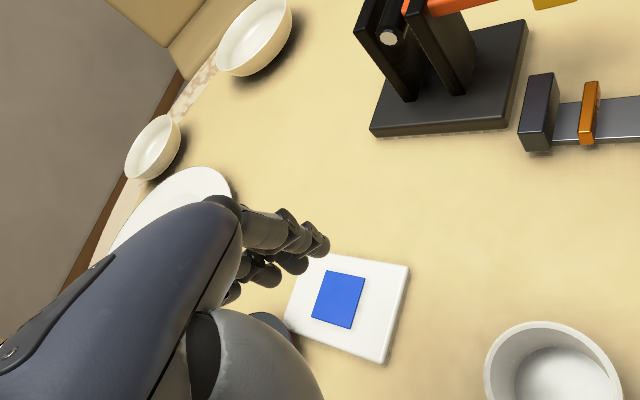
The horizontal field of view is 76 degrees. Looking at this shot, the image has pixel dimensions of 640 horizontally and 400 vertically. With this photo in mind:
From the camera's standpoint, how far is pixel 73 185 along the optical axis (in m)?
2.594

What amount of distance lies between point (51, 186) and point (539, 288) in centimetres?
285.3

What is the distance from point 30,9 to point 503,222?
2.980 m

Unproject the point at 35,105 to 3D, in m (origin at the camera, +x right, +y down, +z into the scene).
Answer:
(-1.692, -0.562, 2.426)

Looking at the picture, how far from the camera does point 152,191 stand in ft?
2.423

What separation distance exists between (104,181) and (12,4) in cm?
111.4

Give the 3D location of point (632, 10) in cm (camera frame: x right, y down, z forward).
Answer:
(27.6, -16.8, 36.1)

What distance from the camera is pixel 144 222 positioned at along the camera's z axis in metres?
0.712

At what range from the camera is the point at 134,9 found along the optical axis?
1.871 meters

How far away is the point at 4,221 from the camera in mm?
2339

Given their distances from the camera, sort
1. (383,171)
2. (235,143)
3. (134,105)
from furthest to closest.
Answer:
(134,105) → (235,143) → (383,171)

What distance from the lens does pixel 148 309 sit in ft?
0.282

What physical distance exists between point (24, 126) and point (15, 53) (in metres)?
0.414

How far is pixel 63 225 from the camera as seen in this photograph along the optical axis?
8.405 ft

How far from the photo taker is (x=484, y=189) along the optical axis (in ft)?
1.211

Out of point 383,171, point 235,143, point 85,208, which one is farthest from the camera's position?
point 85,208

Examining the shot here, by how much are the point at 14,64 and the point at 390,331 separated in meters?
2.836

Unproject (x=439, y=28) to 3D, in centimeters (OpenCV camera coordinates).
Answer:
(10.4, -14.9, 35.4)

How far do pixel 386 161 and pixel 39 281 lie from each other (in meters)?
2.748

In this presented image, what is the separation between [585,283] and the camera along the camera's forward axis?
290mm

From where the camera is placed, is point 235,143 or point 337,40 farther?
point 235,143

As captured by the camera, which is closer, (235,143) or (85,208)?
(235,143)

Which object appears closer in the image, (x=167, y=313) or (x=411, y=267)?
(x=167, y=313)
